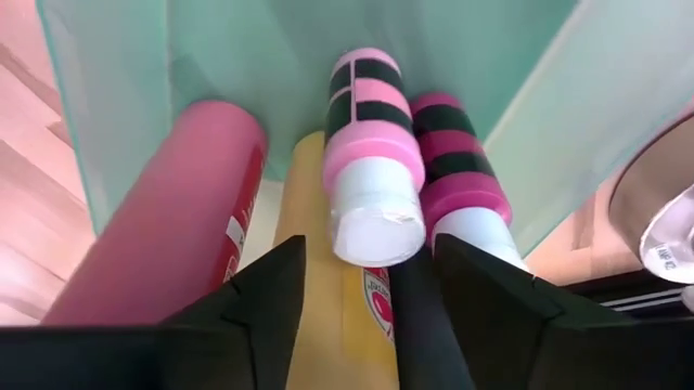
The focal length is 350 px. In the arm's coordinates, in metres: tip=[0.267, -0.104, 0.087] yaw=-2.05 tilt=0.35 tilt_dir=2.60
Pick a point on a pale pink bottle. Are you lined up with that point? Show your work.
Pale pink bottle: pixel (374, 163)
Spot straight below the gripper: (379, 253)
Offset right in the picture ≈ -0.002 m
Offset up in the picture ≈ 0.021 m
Picture right, in the arm's axes = (cos(yaw), sin(yaw)) = (cos(-2.05), sin(-2.05)) = (-0.461, -0.887)
Picture up, in the arm's axes = (-sin(yaw), cos(yaw)) = (0.887, -0.461)
Move = offset right · picture right + offset up · picture up = -0.002 · (-0.461, -0.887) + 0.021 · (0.887, -0.461) = (0.020, -0.008) m
Target = tip + move = (0.267, -0.104) + (0.020, -0.008) = (0.287, -0.112) m
Distance to move = √(0.020² + (-0.008)²) = 0.022 m
Lined up (within 0.02 m)? 0.022 ≥ 0.02, so no
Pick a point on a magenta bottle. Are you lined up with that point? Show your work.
Magenta bottle: pixel (460, 168)
Spot straight below the gripper: (379, 253)
Offset right in the picture ≈ 0.031 m
Offset up in the picture ≈ 0.008 m
Picture right, in the arm's axes = (cos(yaw), sin(yaw)) = (cos(-2.05), sin(-2.05)) = (-0.461, -0.887)
Picture up, in the arm's axes = (-sin(yaw), cos(yaw)) = (0.887, -0.461)
Move = offset right · picture right + offset up · picture up = 0.031 · (-0.461, -0.887) + 0.008 · (0.887, -0.461) = (-0.007, -0.031) m
Target = tip + move = (0.267, -0.104) + (-0.007, -0.031) = (0.260, -0.135) m
Distance to move = √((-0.007)² + (-0.031)²) = 0.032 m
Lined up (within 0.02 m)? 0.032 ≥ 0.02, so no
